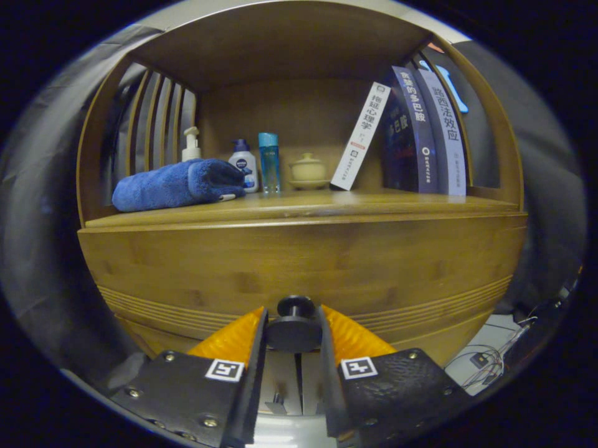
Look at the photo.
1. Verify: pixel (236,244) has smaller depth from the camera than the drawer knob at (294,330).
no
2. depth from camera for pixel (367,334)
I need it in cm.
I'd say 9.6 cm.
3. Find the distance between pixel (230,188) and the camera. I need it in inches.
10.6 in, roughly.
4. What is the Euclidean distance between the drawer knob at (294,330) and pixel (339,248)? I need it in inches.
Somewhere around 2.8 in.
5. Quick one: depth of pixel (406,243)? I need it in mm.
Estimated at 139 mm.
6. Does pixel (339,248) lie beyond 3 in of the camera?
yes
